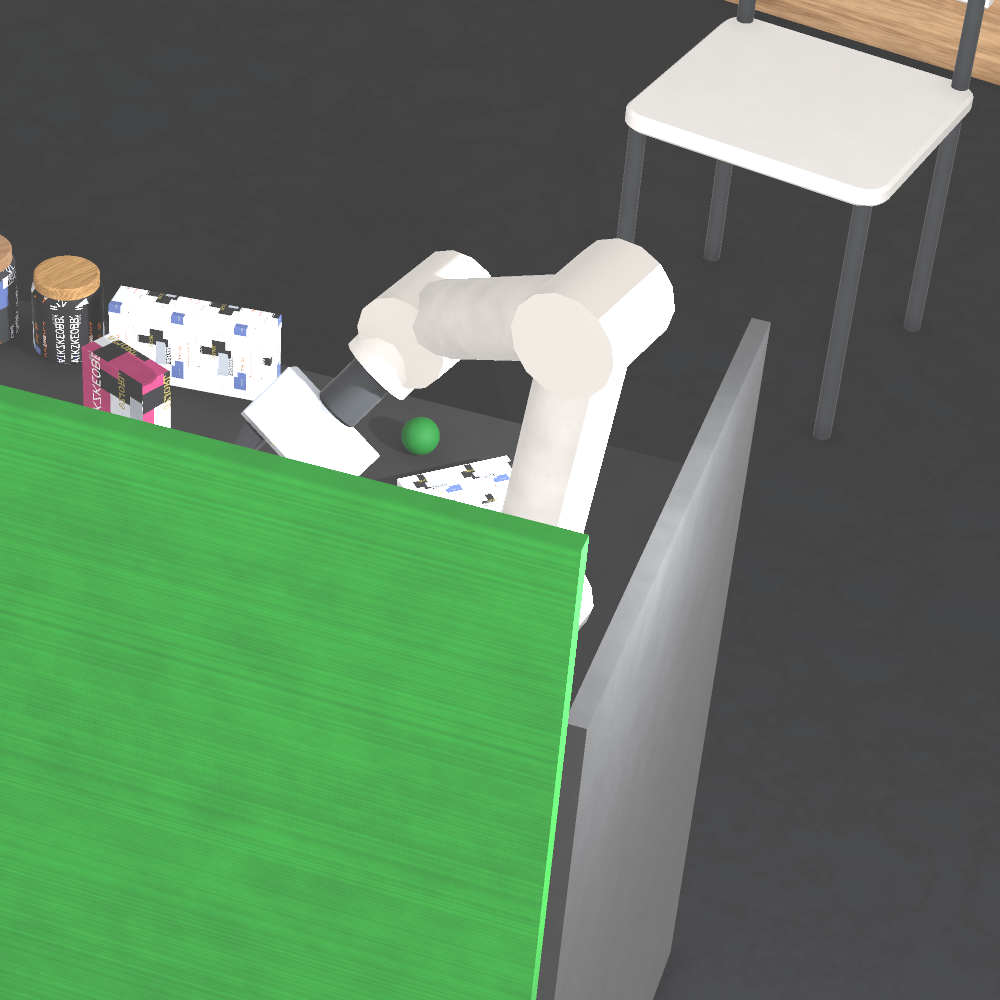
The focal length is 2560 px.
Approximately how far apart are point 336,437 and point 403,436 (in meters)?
0.362

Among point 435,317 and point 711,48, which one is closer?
point 435,317

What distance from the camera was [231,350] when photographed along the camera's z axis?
2738mm

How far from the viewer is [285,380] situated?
234.4 cm

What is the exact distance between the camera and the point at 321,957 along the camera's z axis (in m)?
2.286

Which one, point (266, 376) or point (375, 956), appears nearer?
point (375, 956)

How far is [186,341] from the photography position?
9.003 ft

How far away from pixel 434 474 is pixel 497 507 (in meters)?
0.076

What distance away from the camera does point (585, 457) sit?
208.4 centimetres

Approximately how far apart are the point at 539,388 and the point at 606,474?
26.01 inches

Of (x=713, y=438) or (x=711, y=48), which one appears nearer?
(x=713, y=438)

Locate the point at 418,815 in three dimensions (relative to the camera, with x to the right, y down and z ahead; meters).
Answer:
(-0.068, 0.264, 2.143)

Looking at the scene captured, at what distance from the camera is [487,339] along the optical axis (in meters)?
2.147

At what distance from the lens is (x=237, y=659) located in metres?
2.106

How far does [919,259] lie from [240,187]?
1.212 metres

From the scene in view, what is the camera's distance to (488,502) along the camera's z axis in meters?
2.604

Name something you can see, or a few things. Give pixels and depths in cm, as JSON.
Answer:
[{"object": "ball", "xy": [420, 435], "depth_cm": 268.8}, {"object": "box", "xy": [200, 340], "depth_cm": 273.9}]

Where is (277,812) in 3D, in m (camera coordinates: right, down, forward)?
(-0.191, 0.268, 2.196)
